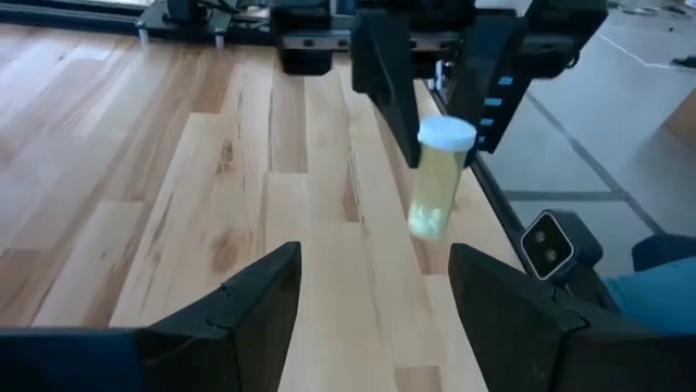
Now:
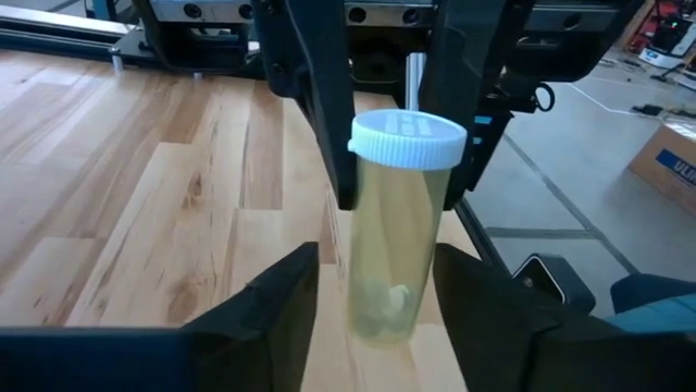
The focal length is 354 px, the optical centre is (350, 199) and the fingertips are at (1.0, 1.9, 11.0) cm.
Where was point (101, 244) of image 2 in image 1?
[150, 206]
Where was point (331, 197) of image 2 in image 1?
[353, 161]
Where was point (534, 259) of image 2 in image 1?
[546, 215]
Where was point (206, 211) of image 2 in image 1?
[238, 176]
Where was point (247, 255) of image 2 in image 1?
[278, 214]
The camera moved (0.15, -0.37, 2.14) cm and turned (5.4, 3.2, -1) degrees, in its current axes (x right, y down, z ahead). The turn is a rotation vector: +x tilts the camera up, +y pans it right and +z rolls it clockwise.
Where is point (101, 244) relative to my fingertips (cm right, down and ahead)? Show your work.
Match in image 1: (150, 206)
Lens distortion: small
With the camera's turn undone = (150, 206) rotated by (-5.4, -3.2, 1) degrees = (121, 237)
Parallax in x = 121 - 101 = 20 px
Pixels from centre = 121 - 350 = -229 px
Depth = (focal length * move right - pixels from centre * move ahead) / parallax = (354 * 0.15 - (-229) * 2.14) / 20 = (53.1 - (-490.06)) / 20 = 543.16 / 20 = 27.2 cm
Right of the camera ≈ -19.5 cm
Down from the camera ≈ 3.5 cm
From the fingertips = (right, down, depth) - fingertips = (-19.5, 3.5, 27.2) - (1.0, 1.9, 11.0) = (-20.5, 1.6, 16.2) cm
Would closing now pinch that exact spot? no
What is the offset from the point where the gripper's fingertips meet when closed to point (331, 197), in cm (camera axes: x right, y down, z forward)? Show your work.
Match in image 1: (353, 161)
Lens distortion: small
With the camera's turn undone = (353, 161) rotated by (-5.4, -3.2, 1) degrees = (334, 194)
Parallax in x = 334 - 331 = 3 px, too small to triangulate
Estimated depth ≈ 36.1 cm
Right of the camera = (x - centre x) * depth / focal length = (331 - 350) * 36.1 / 354 = -1.9 cm
Down from the camera = (y - centre y) * depth / focal length = (197 - 199) * 36.1 / 354 = -0.2 cm
From the fingertips = (right, down, depth) - fingertips = (-1.9, -0.2, 36.1) - (1.0, 1.9, 11.0) = (-2.9, -2.1, 25.1) cm
Would closing now pinch that exact spot? no
